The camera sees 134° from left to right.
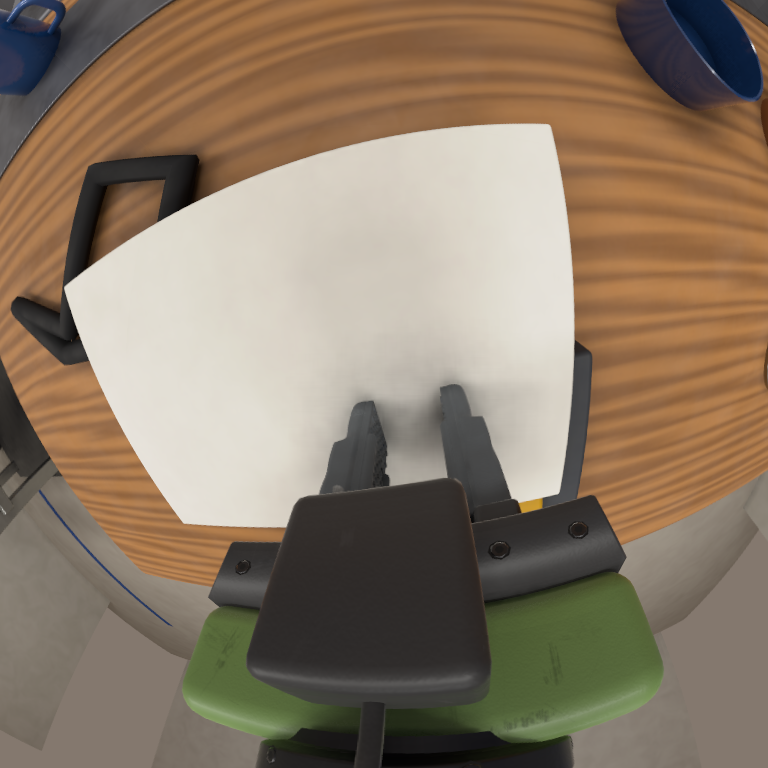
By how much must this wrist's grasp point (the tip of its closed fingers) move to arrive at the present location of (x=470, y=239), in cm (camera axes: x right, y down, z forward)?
(2.1, -7.4, -3.8)

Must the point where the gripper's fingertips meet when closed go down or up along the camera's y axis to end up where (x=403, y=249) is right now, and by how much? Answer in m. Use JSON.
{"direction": "up", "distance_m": 0.069}

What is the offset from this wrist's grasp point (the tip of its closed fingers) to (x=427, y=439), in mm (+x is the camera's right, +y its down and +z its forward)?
(8, 12, 5)

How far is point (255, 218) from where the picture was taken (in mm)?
119

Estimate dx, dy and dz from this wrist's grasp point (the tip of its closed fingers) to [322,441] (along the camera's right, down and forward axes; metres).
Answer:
(-0.045, 0.014, 0.010)

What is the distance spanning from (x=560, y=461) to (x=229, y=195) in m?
0.214

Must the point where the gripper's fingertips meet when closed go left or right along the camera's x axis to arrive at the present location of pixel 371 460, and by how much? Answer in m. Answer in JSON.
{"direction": "left", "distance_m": 0.018}

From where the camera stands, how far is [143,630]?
3.693 metres

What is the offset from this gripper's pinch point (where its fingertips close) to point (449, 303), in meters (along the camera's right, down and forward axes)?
(0.014, -0.049, -0.025)

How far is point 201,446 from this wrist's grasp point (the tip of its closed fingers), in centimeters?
12.7

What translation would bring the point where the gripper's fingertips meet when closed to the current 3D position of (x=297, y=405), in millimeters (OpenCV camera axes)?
(-56, -6, 1)

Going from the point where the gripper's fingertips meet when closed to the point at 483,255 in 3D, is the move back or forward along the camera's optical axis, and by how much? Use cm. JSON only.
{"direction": "back", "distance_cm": 3.5}

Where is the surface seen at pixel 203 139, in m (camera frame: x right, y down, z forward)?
(-0.117, -0.158, 0.149)

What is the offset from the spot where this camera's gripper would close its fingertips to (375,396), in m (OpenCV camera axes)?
(-0.017, -0.010, -0.004)

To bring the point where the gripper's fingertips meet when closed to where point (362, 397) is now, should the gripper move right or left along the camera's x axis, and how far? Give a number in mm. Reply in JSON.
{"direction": "left", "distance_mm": 24}

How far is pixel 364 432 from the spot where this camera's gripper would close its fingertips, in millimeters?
34

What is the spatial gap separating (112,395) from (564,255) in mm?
266

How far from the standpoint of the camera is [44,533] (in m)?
2.494

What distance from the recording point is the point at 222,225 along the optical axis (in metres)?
0.120

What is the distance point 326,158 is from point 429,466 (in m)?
0.154
